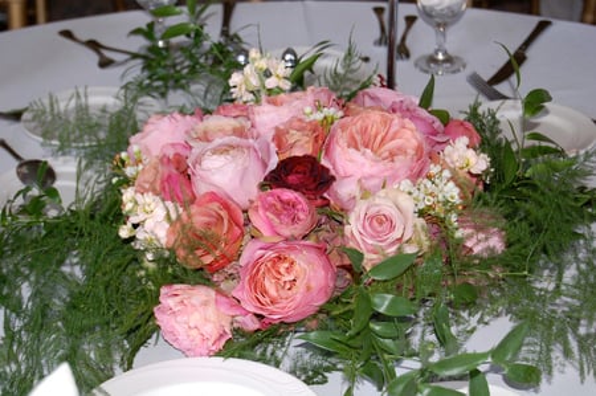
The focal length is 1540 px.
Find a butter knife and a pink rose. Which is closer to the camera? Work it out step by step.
Butter knife: at (518, 53), depth ≈ 224.2 cm
Pink rose: at (372, 154), depth ≈ 158.0 cm
Comparison: 158.0 < 224.2
Closer to the camera: pink rose
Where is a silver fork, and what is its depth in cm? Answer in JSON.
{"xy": [485, 88], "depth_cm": 213.0}
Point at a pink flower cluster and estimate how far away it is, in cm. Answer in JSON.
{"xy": [289, 201], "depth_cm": 155.3}
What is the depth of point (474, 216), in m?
1.590
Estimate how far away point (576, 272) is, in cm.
163.6
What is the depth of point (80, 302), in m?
1.609
